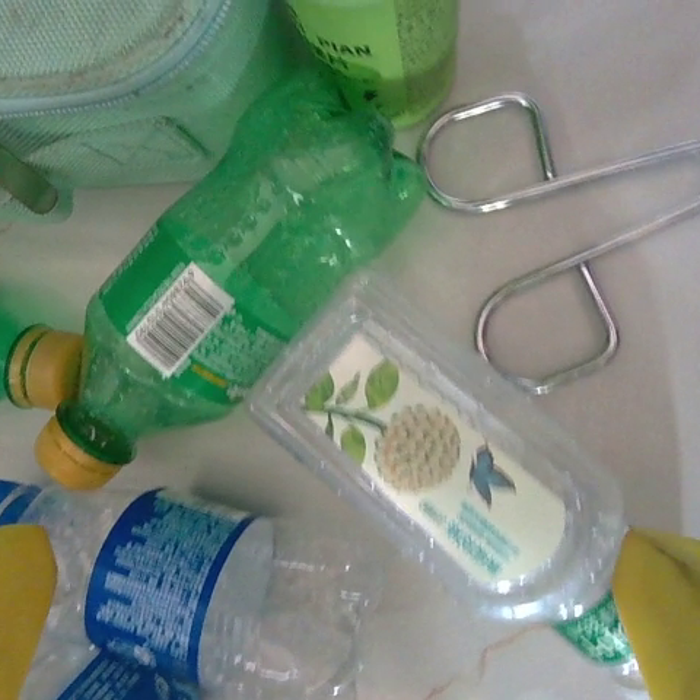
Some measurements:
My fingers need to get to the green bottle. Left or right, up or down, forward or back, by how much each? In millimetres, please.
left: 27, up: 12, forward: 88
